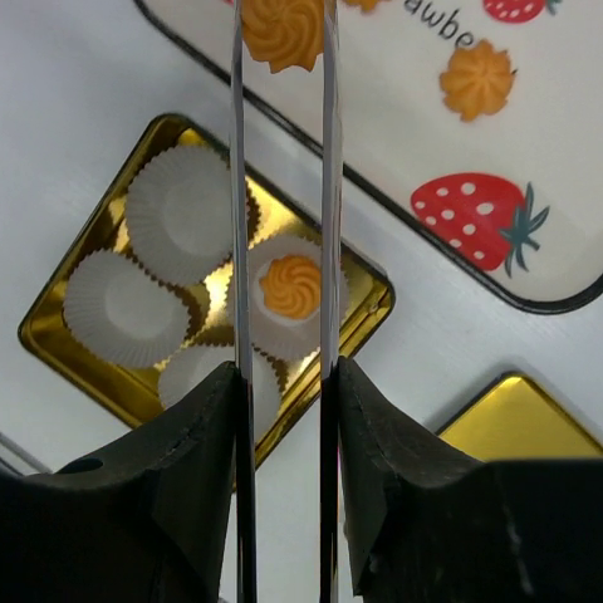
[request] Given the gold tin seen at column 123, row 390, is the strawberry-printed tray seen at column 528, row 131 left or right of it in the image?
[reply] right
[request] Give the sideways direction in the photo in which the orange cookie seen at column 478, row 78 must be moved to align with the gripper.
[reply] left
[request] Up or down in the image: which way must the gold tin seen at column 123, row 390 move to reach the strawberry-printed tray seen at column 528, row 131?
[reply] up
